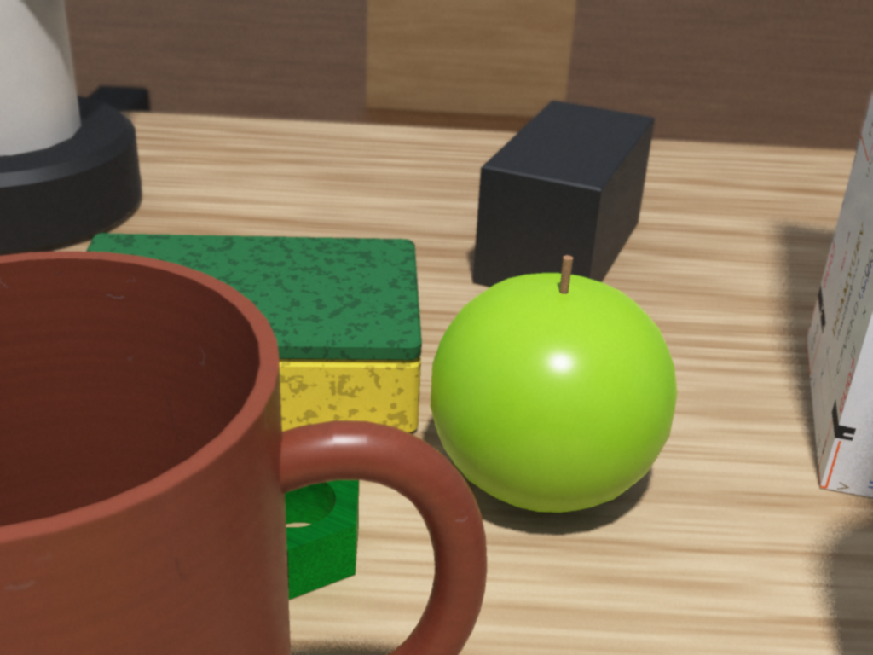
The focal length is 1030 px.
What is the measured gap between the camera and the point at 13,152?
410mm

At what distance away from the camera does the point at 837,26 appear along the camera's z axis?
3.56 meters

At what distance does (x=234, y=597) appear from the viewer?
0.16 m

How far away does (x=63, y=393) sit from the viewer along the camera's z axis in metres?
0.21

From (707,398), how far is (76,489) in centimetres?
21.0

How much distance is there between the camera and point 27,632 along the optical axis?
13.5cm

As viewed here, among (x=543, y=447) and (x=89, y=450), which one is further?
(x=543, y=447)

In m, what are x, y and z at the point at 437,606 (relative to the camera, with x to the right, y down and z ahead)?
(0.000, 0.052, 0.192)

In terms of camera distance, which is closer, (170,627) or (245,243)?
(170,627)

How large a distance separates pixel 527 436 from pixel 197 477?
0.427 feet

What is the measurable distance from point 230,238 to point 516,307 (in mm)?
131

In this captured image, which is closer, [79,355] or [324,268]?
[79,355]

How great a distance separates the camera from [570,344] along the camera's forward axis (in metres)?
0.26

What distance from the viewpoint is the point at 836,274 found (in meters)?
0.34

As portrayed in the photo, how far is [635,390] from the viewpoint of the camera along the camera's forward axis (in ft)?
0.85

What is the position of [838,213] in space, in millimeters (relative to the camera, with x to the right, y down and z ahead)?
(188, -53, 485)

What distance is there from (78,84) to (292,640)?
2.67 metres

